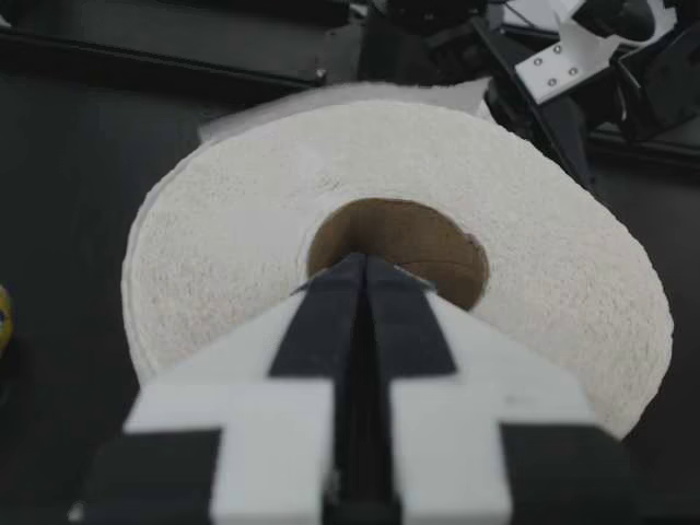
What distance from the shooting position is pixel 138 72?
47.7cm

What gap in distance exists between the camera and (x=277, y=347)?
79 mm

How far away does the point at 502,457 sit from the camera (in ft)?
0.197

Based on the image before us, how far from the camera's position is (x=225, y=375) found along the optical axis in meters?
0.072

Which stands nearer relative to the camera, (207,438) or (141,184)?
(207,438)

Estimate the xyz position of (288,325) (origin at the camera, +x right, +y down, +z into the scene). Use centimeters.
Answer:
(-1.0, 0.8, 8.5)

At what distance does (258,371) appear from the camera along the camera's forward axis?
0.241 feet

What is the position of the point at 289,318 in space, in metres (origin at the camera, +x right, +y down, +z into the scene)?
(-0.010, 0.007, 0.087)

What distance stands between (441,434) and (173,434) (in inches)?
0.96

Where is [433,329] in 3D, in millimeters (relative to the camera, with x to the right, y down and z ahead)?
(7, 8, 83)

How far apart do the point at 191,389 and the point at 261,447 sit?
0.040 ft

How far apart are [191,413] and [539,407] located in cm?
3.3

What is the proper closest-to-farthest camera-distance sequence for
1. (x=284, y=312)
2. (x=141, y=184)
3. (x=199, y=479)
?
(x=199, y=479), (x=284, y=312), (x=141, y=184)

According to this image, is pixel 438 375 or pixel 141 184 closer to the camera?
pixel 438 375

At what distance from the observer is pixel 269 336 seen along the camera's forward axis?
0.082m

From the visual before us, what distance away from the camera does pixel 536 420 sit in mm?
65

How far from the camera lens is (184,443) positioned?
0.062 m

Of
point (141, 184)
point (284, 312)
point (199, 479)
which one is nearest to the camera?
point (199, 479)

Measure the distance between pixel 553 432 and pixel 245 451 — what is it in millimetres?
28

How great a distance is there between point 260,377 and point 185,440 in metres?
0.011

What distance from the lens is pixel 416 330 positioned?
83mm

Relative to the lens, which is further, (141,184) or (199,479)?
(141,184)
